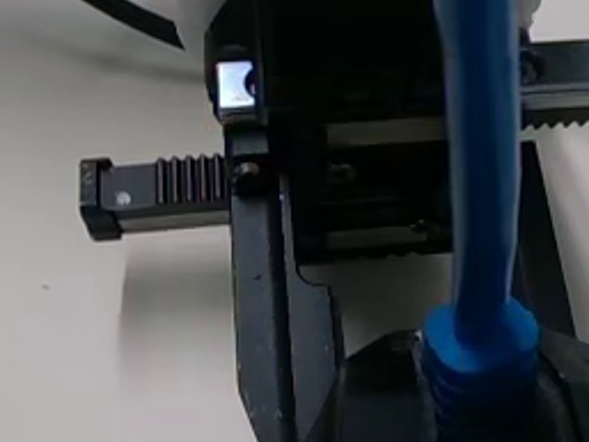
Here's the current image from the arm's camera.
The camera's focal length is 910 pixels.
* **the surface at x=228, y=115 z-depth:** 0.132 m
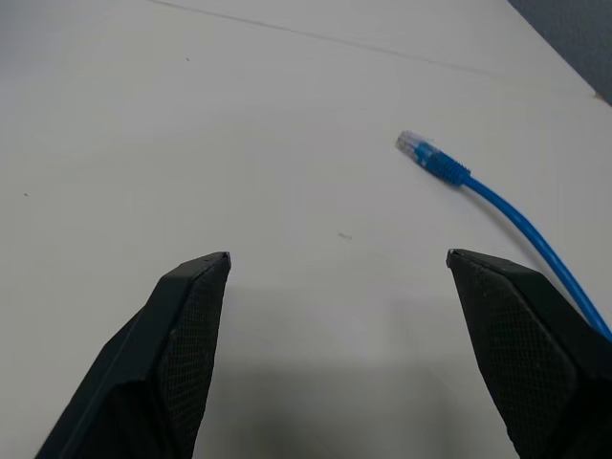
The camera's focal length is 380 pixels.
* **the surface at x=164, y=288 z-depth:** 0.073 m
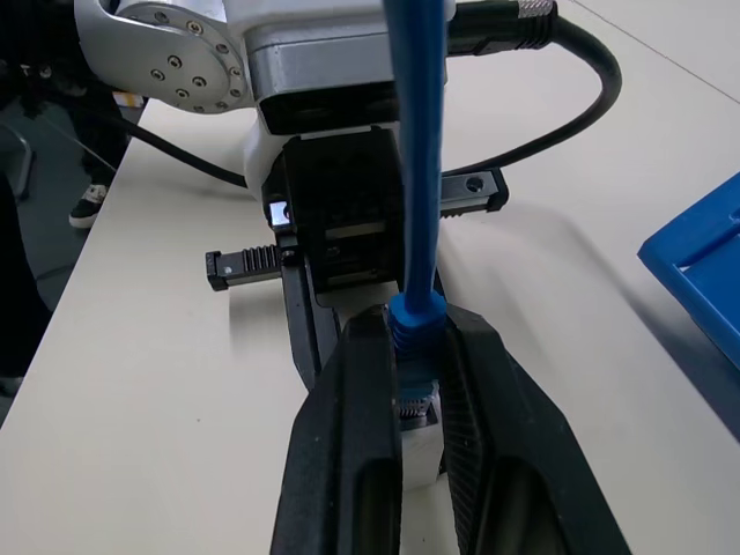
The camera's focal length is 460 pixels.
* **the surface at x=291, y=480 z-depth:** 0.059 m
